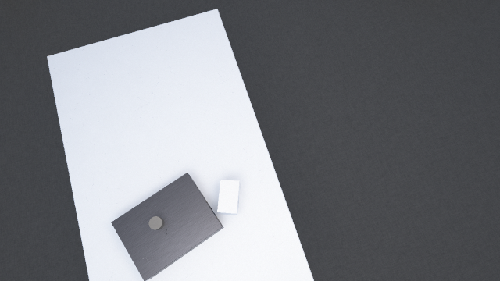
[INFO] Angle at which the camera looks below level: 74 deg
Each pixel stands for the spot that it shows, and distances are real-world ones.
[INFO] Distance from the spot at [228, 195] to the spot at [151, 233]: 8 inches
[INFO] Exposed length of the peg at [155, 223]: 1 inch
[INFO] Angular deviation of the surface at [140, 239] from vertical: 90 deg
